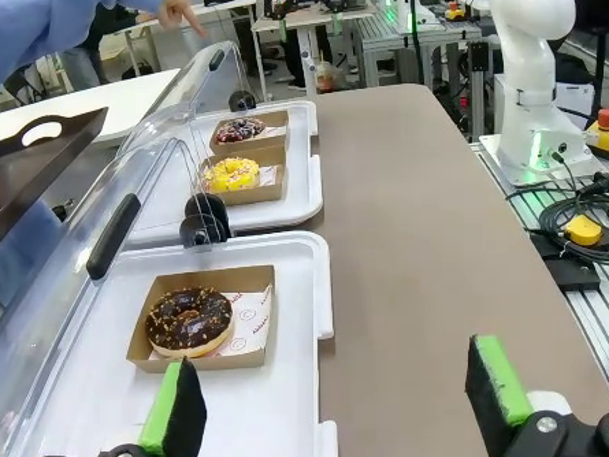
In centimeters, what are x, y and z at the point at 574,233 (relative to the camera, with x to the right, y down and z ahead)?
(44.6, 1.0, 73.9)

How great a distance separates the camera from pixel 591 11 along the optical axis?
2328mm

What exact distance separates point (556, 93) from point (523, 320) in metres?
2.08

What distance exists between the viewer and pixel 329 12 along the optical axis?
7.260ft

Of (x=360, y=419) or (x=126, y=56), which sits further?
(x=126, y=56)

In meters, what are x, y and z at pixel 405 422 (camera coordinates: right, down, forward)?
(0.087, 0.166, 0.398)

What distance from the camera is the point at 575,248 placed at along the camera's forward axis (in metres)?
0.71

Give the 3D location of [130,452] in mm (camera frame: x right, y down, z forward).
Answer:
(-36, 47, 92)

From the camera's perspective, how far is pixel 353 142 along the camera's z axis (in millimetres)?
867

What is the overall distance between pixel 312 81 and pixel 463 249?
202.1 centimetres

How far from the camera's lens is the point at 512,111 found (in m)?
0.94

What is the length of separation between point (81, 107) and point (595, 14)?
106.12 inches

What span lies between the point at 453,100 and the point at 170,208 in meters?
2.52

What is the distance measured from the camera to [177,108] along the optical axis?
0.59 meters

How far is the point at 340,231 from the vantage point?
645 millimetres

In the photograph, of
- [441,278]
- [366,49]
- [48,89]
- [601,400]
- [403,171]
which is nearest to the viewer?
[601,400]

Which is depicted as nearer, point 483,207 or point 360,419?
point 360,419

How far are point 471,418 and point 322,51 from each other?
2967 mm

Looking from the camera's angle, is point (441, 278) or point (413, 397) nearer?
point (413, 397)

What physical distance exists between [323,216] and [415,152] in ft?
0.74

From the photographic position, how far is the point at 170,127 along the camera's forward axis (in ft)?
1.83

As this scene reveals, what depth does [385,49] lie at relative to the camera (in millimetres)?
2351

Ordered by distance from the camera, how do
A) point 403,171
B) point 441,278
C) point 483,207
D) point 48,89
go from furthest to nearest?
point 48,89, point 403,171, point 483,207, point 441,278
